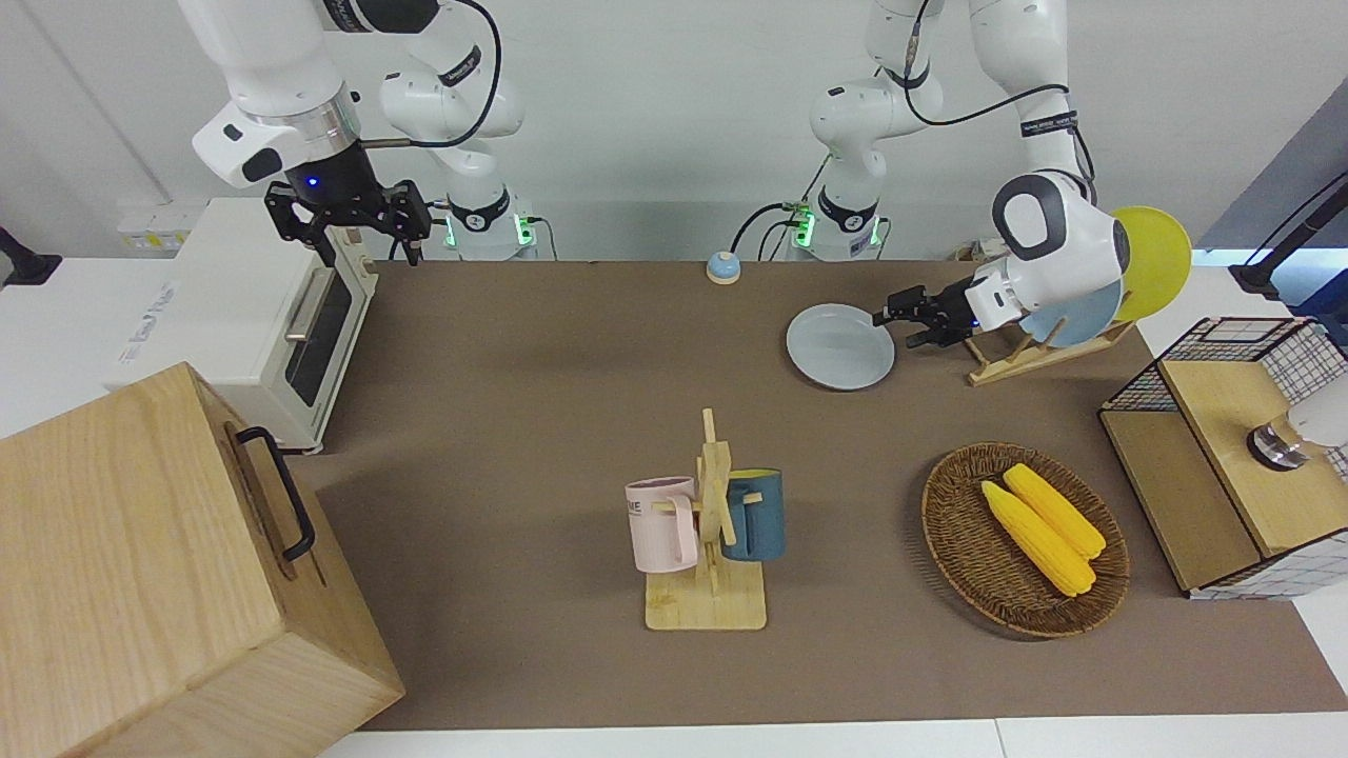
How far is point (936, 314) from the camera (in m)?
0.996
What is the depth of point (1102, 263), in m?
0.813
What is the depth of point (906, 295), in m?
0.988
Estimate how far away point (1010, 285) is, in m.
0.890
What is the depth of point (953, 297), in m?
0.959
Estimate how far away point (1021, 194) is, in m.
0.846
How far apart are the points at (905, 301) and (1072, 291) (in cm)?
21.8
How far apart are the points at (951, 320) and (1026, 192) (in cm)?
20.6
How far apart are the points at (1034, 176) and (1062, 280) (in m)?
0.141
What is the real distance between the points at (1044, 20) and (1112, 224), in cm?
26.5
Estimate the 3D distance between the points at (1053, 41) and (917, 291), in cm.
35.1
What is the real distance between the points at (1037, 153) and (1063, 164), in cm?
3.8
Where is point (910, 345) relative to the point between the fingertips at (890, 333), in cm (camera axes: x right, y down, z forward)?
3.8, 2.1, 1.2
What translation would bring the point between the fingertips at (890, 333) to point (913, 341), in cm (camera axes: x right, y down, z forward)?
4.3, 1.3, 1.1
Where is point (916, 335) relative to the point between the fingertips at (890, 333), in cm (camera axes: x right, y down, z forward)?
4.8, 0.3, 1.0
